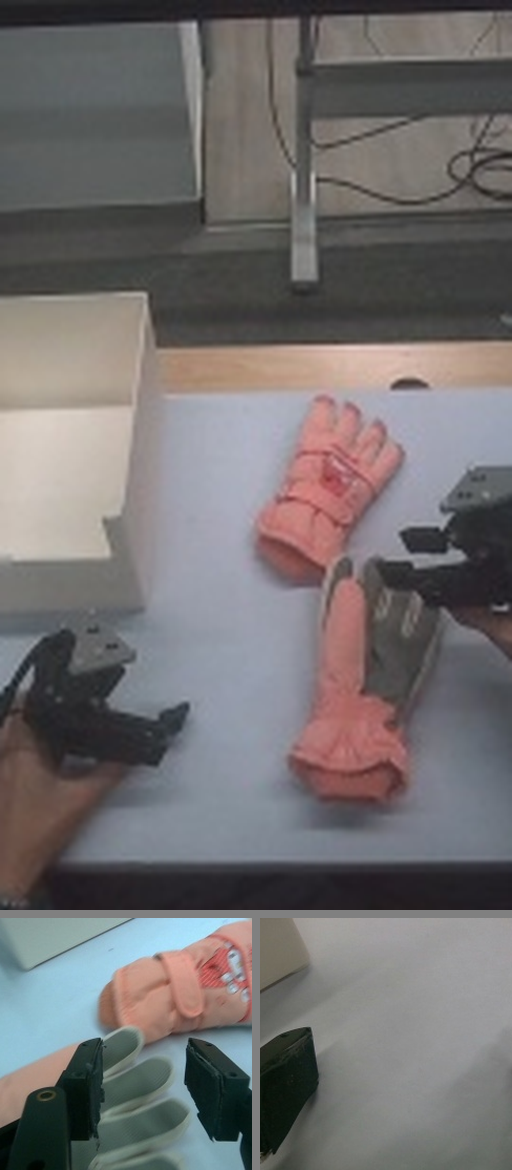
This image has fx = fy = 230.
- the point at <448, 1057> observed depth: 100 millimetres
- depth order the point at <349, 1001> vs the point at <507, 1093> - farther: The point at <349, 1001>
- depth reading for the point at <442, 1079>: 96 millimetres
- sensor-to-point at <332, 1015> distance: 112 millimetres
